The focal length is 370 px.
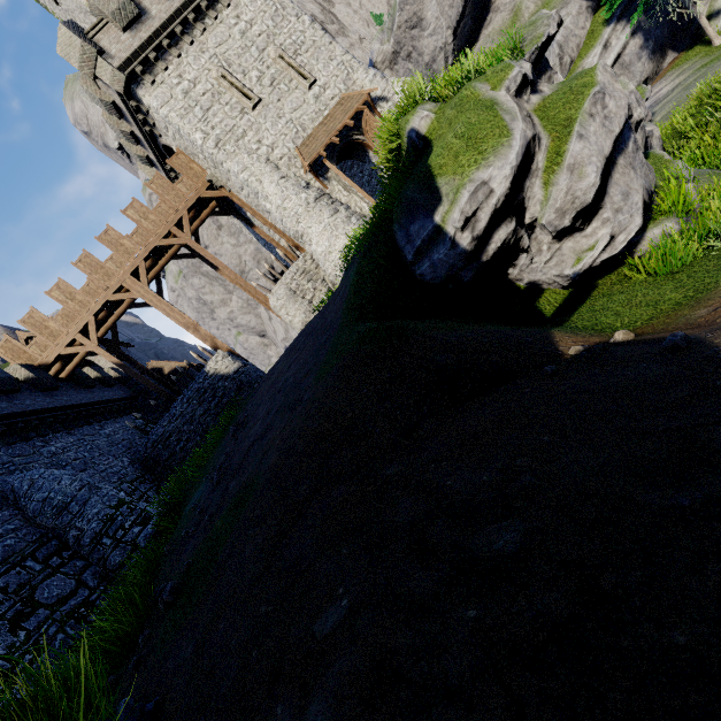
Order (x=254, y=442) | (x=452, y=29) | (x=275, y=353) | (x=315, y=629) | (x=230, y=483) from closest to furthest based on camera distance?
(x=315, y=629) < (x=230, y=483) < (x=254, y=442) < (x=452, y=29) < (x=275, y=353)

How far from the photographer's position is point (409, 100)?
9.78 m

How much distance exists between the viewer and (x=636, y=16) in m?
20.0

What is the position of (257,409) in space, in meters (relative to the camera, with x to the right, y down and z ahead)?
(-3.49, 1.66, 12.40)

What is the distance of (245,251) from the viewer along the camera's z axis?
162 feet

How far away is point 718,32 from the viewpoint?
19750 millimetres

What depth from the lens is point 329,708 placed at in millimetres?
2162

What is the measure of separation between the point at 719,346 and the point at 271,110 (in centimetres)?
2268

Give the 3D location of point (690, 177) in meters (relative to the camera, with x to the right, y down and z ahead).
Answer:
(7.19, -3.99, 7.99)

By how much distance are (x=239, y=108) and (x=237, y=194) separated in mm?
4462

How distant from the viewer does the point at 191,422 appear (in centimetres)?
2064

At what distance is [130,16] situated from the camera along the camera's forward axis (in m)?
18.0

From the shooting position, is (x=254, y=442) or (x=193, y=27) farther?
(x=193, y=27)

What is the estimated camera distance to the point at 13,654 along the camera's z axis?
8.20m

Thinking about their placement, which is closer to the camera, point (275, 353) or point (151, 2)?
point (151, 2)

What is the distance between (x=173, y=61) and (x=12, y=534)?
2215 cm

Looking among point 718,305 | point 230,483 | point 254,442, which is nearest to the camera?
point 718,305

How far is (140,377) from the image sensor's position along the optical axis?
2099 centimetres

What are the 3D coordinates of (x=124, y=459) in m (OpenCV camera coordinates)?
(-12.43, 5.21, 19.45)

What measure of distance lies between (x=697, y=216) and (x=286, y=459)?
9.67 meters

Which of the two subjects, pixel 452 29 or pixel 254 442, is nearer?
pixel 254 442

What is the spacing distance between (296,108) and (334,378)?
19784 mm

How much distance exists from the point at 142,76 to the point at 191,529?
22.2m
